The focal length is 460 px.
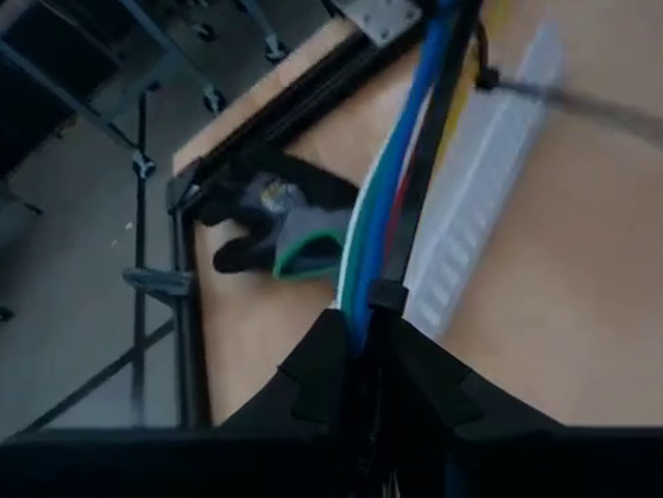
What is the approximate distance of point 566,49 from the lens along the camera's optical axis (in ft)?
1.134

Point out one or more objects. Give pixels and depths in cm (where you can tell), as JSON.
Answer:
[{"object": "cables", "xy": [386, 208]}, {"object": "glove", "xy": [274, 227], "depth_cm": 39.0}]

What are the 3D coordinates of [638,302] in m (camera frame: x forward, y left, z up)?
(0.231, -0.156, -0.027)

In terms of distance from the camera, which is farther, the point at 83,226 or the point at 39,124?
the point at 39,124

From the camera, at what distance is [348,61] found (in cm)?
48.9

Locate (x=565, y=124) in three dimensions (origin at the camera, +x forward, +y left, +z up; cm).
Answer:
(31.1, -16.0, 8.5)

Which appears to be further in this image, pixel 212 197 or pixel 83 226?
pixel 83 226

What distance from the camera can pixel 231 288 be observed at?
0.424m

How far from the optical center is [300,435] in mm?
35

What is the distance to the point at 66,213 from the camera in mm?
3057

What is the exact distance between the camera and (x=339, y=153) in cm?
44.0

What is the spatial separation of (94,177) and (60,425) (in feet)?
6.080

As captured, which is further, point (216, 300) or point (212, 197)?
point (212, 197)

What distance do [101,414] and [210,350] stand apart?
157.3cm

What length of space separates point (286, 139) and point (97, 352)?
180.8 centimetres

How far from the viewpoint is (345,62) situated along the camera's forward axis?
0.491 meters

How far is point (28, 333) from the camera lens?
243.9cm

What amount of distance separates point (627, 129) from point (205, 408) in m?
0.356
